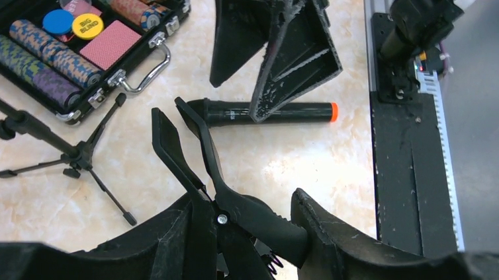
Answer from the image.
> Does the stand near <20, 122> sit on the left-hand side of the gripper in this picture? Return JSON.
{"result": true}
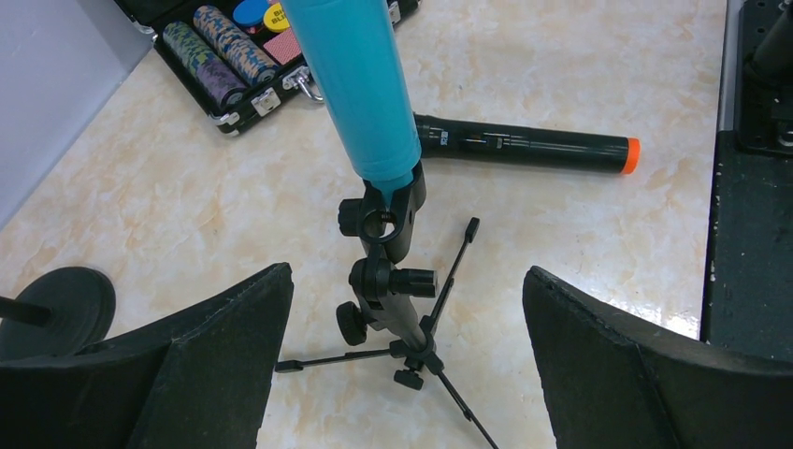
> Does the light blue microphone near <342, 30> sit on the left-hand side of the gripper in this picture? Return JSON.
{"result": true}
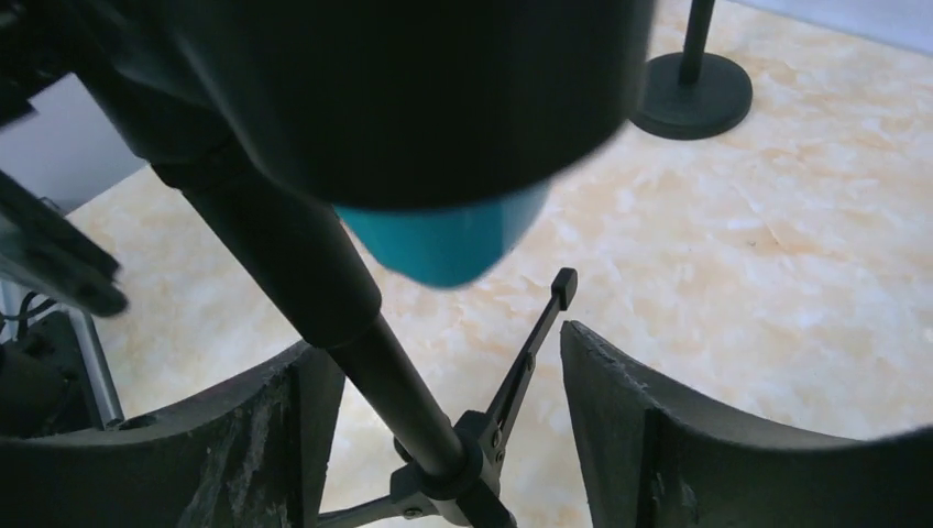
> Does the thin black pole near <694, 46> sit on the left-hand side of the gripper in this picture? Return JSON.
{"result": false}
